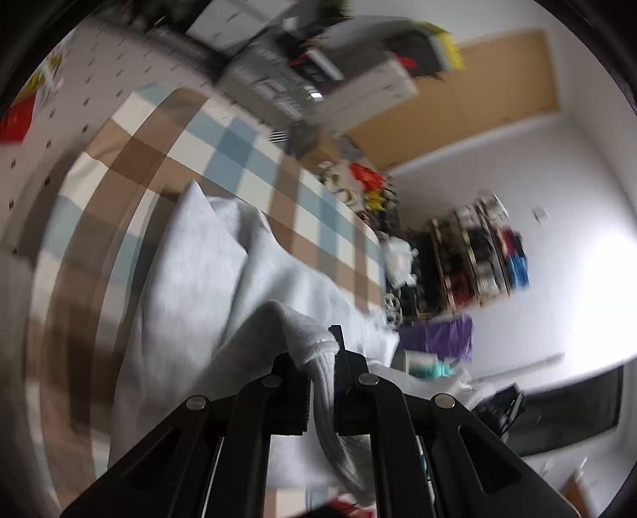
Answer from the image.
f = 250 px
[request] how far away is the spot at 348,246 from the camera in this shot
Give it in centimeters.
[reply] 54.7 cm
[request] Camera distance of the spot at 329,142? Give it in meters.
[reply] 1.176 m
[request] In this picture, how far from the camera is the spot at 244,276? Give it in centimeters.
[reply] 25.6 cm
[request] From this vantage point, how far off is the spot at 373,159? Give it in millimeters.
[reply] 2038 mm
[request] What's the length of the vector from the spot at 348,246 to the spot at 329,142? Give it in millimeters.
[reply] 896 mm
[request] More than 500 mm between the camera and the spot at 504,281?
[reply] yep
